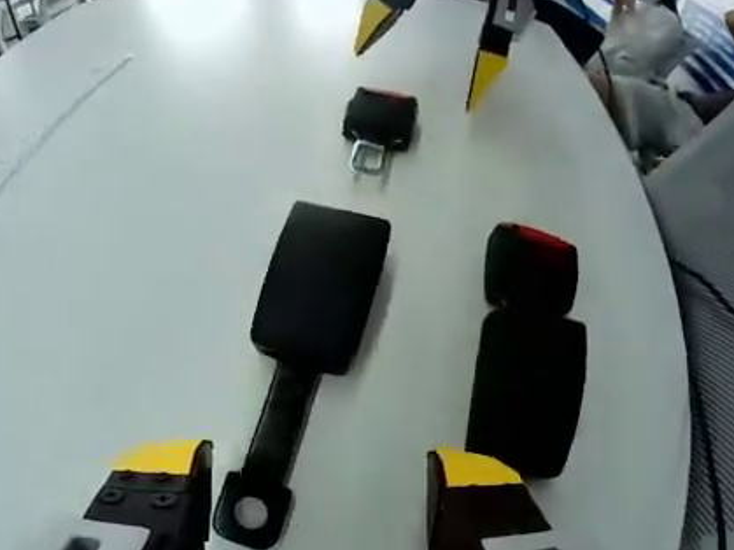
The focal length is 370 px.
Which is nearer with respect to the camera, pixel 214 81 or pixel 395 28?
pixel 214 81

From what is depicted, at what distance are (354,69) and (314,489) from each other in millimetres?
327

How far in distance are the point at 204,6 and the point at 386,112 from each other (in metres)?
0.431

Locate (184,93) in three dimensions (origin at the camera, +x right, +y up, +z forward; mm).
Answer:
(-150, 156, 261)

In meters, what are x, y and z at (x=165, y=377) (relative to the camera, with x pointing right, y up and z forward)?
(-0.088, -0.046, 0.143)

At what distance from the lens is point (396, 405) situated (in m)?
0.155

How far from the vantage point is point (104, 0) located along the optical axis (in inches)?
19.69

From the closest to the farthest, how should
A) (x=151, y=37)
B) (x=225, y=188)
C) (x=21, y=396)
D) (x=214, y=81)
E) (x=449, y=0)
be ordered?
1. (x=21, y=396)
2. (x=225, y=188)
3. (x=214, y=81)
4. (x=151, y=37)
5. (x=449, y=0)

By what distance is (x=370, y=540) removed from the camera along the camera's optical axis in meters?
0.123

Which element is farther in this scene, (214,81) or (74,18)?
(74,18)

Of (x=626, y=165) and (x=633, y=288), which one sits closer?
(x=633, y=288)

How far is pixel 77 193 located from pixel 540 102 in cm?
42.0

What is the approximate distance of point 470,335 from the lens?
17.8 cm

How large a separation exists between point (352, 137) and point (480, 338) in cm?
15.6

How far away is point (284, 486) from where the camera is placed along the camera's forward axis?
0.126 meters

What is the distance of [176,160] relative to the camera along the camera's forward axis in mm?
216

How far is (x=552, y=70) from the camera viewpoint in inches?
15.56

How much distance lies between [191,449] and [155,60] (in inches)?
15.37

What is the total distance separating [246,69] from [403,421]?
0.313 m

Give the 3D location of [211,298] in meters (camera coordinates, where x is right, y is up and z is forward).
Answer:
(-0.075, -0.012, 0.168)

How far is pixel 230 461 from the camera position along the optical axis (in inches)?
5.16

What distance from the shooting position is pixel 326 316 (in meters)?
0.145

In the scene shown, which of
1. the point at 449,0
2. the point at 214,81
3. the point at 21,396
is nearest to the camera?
the point at 21,396
